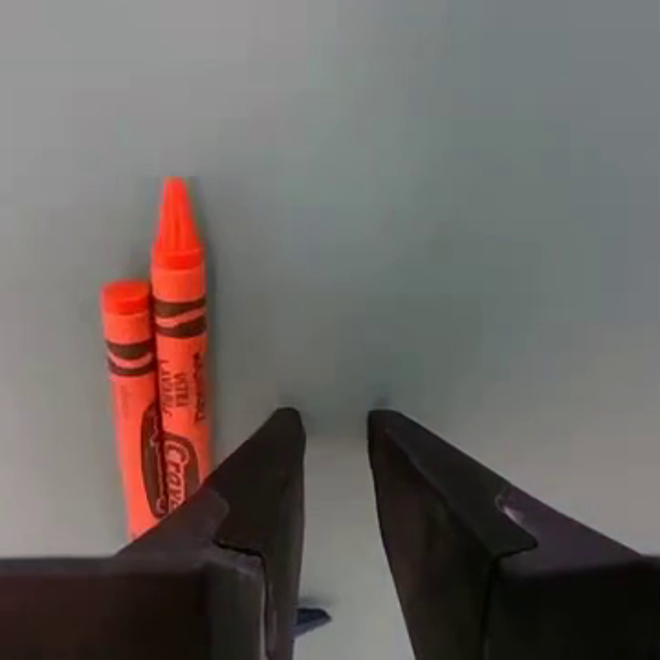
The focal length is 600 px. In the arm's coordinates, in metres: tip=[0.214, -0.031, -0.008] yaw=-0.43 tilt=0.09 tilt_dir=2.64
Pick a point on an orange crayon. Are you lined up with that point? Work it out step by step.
Orange crayon: at (176, 255)
Spot straight below the gripper: (337, 429)
Gap right in the image ≈ -0.026 m
Gap up in the image ≈ 0.035 m
Image right, in the arm's axes = (cos(yaw), sin(yaw)) = (cos(-0.43), sin(-0.43)) = (0.909, -0.417)
Image up, in the arm's axes = (-sin(yaw), cos(yaw)) = (0.417, 0.909)
Move = gap right · image right + gap up · image up = -0.026 · (0.909, -0.417) + 0.035 · (0.417, 0.909) = (-0.009, 0.043) m
Target = tip + move = (0.214, -0.031) + (-0.009, 0.043) = (0.205, 0.012) m
Length of the move = √((-0.009)² + 0.043²) = 0.044 m
Lined up (within 0.02 m)? 0.044 ≥ 0.02, so no
